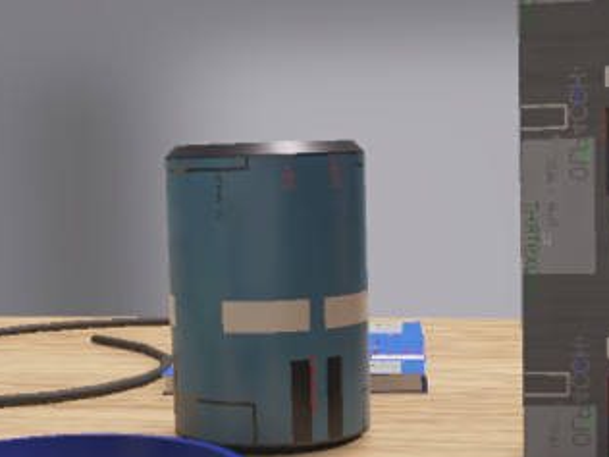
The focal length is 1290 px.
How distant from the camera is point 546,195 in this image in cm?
28.7

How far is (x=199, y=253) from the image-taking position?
45.1cm

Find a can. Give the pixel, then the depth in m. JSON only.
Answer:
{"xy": [268, 295], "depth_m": 0.444}

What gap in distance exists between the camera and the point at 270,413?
1.465ft

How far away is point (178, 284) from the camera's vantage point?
1.517 ft

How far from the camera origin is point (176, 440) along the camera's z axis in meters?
0.349
